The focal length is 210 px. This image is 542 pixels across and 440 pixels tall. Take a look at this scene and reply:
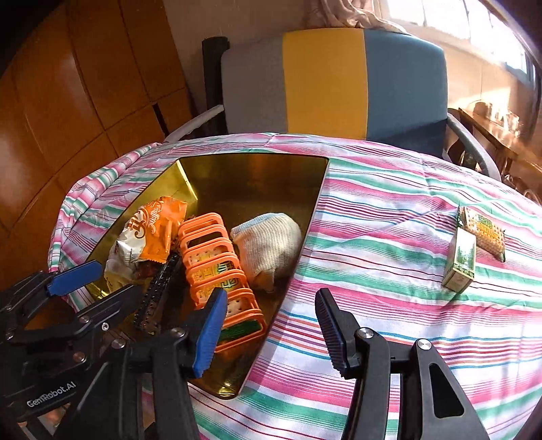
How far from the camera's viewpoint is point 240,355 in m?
0.16

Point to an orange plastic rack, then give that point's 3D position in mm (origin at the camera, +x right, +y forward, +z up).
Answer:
(217, 264), at (-45, 174, -23)

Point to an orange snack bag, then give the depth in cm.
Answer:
[152,230], 20.7 cm

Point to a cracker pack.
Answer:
[484, 234]

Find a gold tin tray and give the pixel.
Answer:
[254,173]

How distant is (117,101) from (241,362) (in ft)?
4.54

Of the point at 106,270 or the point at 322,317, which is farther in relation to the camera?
the point at 106,270

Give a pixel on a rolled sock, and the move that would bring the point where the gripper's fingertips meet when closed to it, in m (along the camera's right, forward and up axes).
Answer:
[271,240], offset (0.000, 0.050, 0.034)

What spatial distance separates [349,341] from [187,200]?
13.11 inches

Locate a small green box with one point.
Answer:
(461, 261)

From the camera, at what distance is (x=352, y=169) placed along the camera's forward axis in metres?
0.31

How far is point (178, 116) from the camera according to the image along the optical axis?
47.75 inches

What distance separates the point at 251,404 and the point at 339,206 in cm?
24.7

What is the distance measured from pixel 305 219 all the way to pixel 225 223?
105 millimetres

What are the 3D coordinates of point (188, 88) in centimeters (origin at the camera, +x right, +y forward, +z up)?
(-62.5, 120.1, 114.6)

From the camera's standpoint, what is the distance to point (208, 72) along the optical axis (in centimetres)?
91.0

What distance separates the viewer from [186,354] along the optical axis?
65 millimetres

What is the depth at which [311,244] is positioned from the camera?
0.750ft

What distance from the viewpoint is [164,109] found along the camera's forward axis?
1.09m

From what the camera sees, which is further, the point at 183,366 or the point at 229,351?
the point at 229,351

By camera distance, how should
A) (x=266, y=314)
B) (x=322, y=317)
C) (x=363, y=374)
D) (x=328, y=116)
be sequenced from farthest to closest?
(x=328, y=116), (x=266, y=314), (x=322, y=317), (x=363, y=374)

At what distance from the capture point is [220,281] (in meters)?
0.16

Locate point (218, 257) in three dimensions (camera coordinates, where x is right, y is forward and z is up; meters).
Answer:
(-0.044, 0.175, -0.017)
